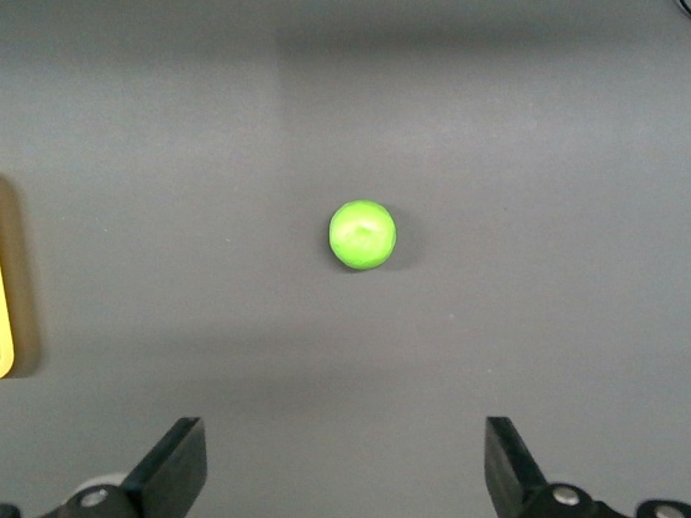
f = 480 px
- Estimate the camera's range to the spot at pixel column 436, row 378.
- Around 60.7 centimetres.
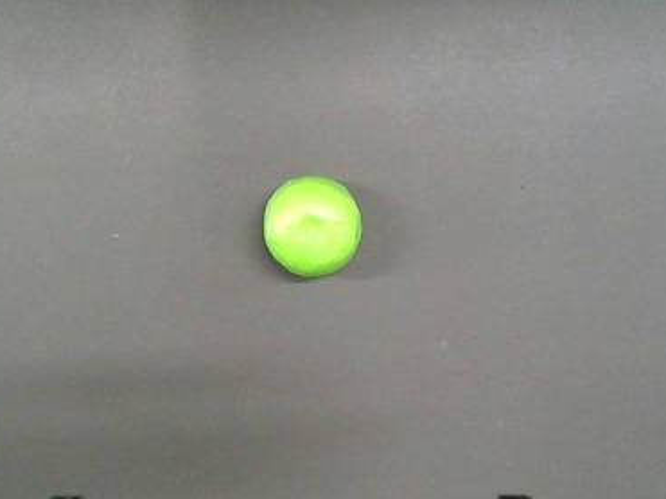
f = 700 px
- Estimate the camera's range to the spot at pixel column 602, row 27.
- Around 56.6 centimetres.
